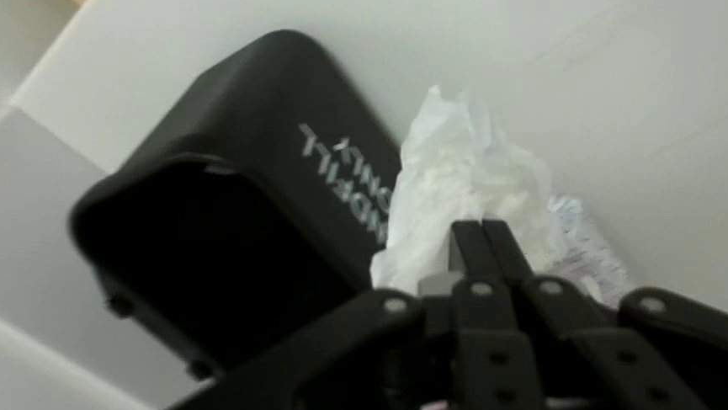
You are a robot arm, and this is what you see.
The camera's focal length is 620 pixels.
Question: Relative to the camera, is the bin located at (277, 101) nearer than the crumpled white paper located at (449, 167)? (Y/N)
Answer: N

Question: Relative to the camera, is pixel (388, 60) nearer than pixel (140, 121)? (Y/N)
Answer: Y

Question: Relative to the camera, is pixel (186, 107) nearer than pixel (573, 243)? (Y/N)
Answer: Y

Question: Relative to the camera, is pixel (698, 242) nearer than pixel (486, 40)? (Y/N)
Answer: N

Question: What's the camera's distance to pixel (105, 26) (mm)?
Answer: 422 millimeters

Question: Please compute the straight-line distance between the crumpled white paper located at (449, 167) and the bin located at (277, 101). Use mm.
Answer: 162 millimeters

